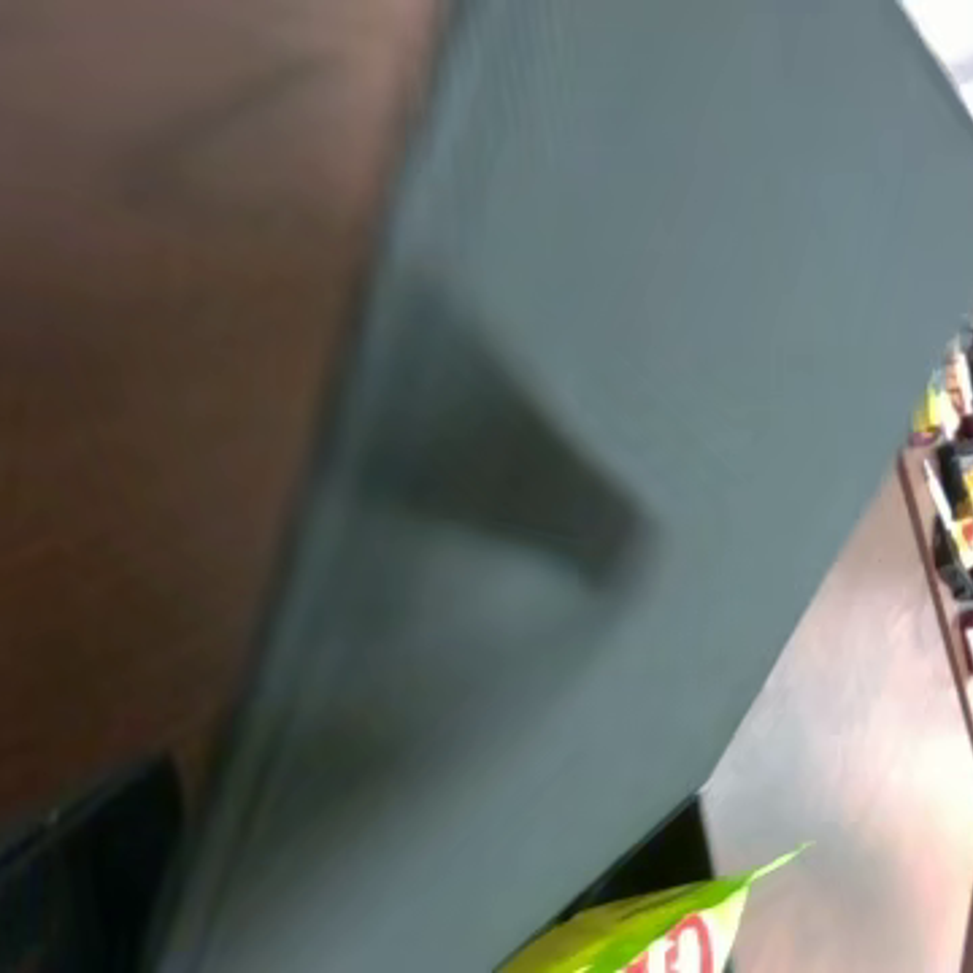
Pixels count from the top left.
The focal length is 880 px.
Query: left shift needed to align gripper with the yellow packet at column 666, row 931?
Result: No
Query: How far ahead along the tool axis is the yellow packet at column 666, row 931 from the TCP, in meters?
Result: 0.072 m
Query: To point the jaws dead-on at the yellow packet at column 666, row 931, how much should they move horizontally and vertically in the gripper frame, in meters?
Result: 0.020 m right and 0.117 m down
